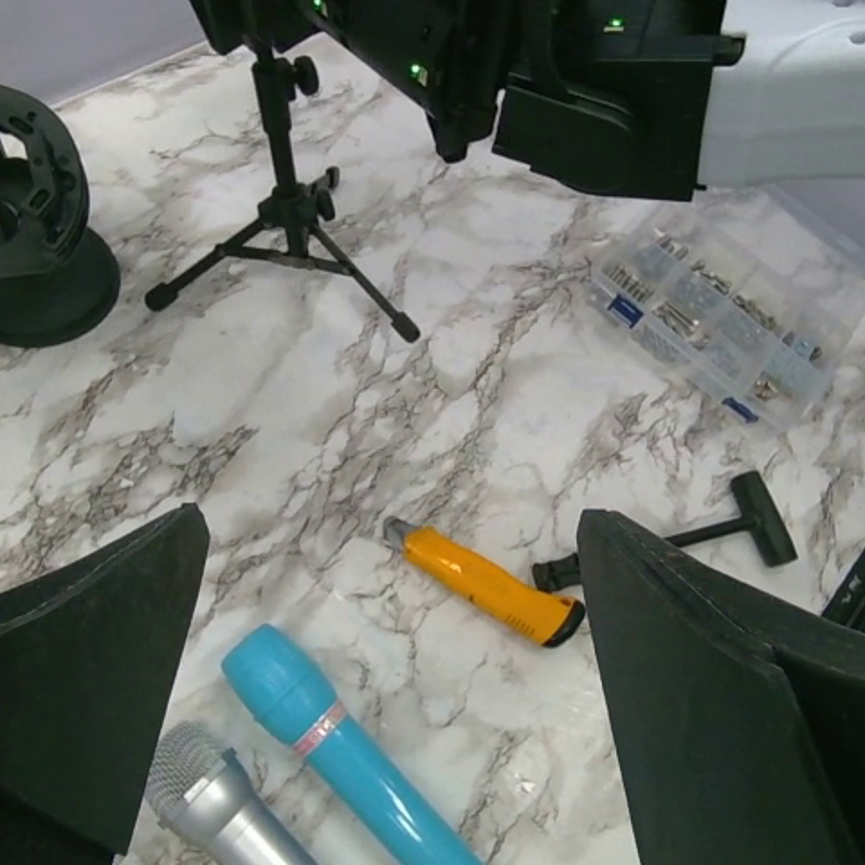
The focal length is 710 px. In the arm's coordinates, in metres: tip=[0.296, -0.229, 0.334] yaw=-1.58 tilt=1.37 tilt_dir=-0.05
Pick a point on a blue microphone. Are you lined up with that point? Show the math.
Blue microphone: at (280, 683)
Spot straight below the gripper: (317, 704)
Gap right in the picture: about -0.021 m
Gap up in the picture: about 0.010 m
Picture right, in the arm's axes = (cos(yaw), sin(yaw)) = (cos(-1.58), sin(-1.58)) = (-0.009, -1.000)
Picture up, in the arm's axes = (-sin(yaw), cos(yaw)) = (1.000, -0.009)
Move = gap right * picture right + gap up * picture up = -0.021 * (-0.009, -1.000) + 0.010 * (1.000, -0.009) = (0.010, 0.021) m
Target = tip + move = (0.296, -0.229) + (0.010, 0.021) = (0.306, -0.208) m
Distance to move = sqrt(0.010^2 + 0.021^2) = 0.023 m
Lined up (within 0.02 m)? 0.023 >= 0.02, so no
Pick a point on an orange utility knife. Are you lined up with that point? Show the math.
Orange utility knife: at (548, 620)
Spot straight below the gripper: (317, 704)
Gap right in the picture: about 0.143 m
Gap up in the picture: about 0.056 m
Picture right, in the arm's axes = (cos(yaw), sin(yaw)) = (cos(-1.58), sin(-1.58)) = (-0.009, -1.000)
Picture up, in the arm's axes = (-sin(yaw), cos(yaw)) = (1.000, -0.009)
Move = gap right * picture right + gap up * picture up = 0.143 * (-0.009, -1.000) + 0.056 * (1.000, -0.009) = (0.055, -0.144) m
Target = tip + move = (0.296, -0.229) + (0.055, -0.144) = (0.351, -0.373) m
Distance to move = sqrt(0.055^2 + (-0.144)^2) = 0.154 m
Lined up (within 0.02 m)? 0.154 >= 0.02, so no
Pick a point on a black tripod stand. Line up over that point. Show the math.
Black tripod stand: at (271, 80)
Spot straight below the gripper: (317, 704)
Gap right in the picture: about -0.057 m
Gap up in the picture: about 0.299 m
Picture right, in the arm's axes = (cos(yaw), sin(yaw)) = (cos(-1.58), sin(-1.58)) = (-0.009, -1.000)
Picture up, in the arm's axes = (-sin(yaw), cos(yaw)) = (1.000, -0.009)
Move = gap right * picture right + gap up * picture up = -0.057 * (-0.009, -1.000) + 0.299 * (1.000, -0.009) = (0.300, 0.054) m
Target = tip + move = (0.296, -0.229) + (0.300, 0.054) = (0.596, -0.175) m
Distance to move = sqrt(0.300^2 + 0.054^2) = 0.305 m
Already lined up (within 0.02 m)? 0.305 >= 0.02, so no
